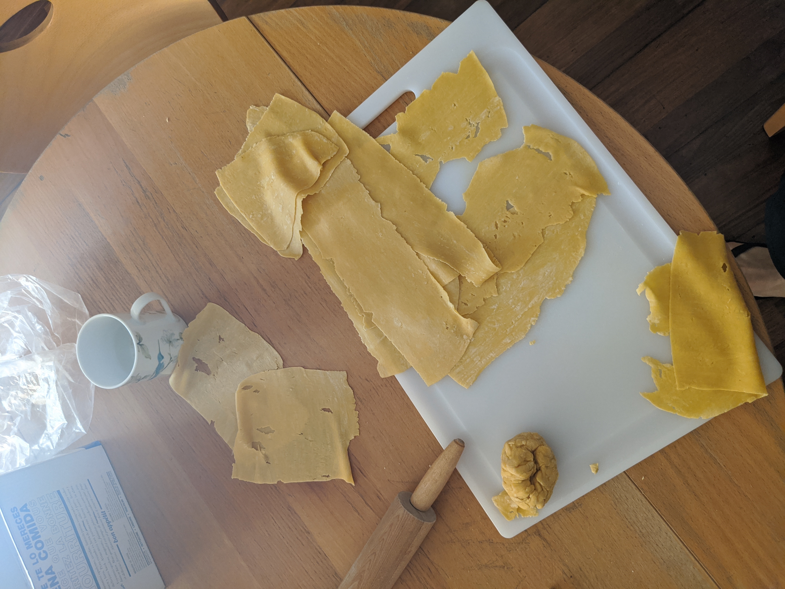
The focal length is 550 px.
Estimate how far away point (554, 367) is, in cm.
60.7
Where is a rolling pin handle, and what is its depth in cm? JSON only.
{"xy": [436, 476], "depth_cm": 57.9}
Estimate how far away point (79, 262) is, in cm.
67.0
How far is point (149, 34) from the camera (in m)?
0.678
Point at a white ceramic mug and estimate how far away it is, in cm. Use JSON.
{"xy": [129, 345], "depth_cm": 60.3}
